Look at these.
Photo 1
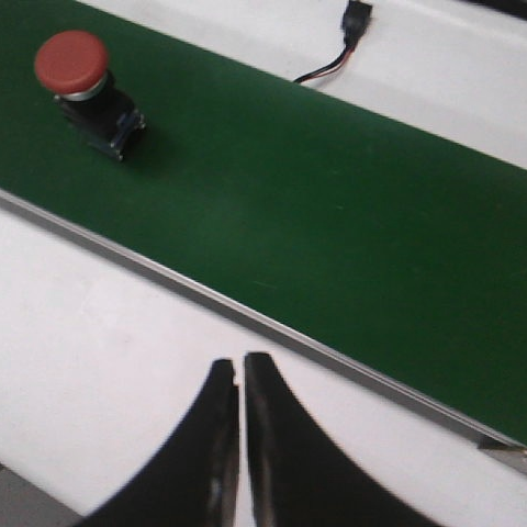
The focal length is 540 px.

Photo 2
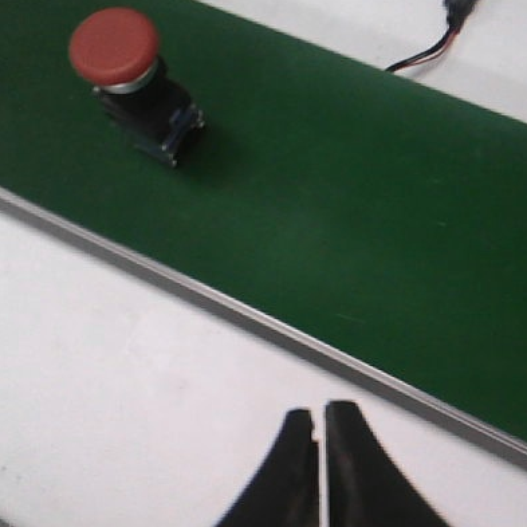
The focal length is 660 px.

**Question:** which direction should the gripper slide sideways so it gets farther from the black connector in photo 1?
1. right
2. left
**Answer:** 2

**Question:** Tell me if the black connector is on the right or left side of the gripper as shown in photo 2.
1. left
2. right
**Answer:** 2

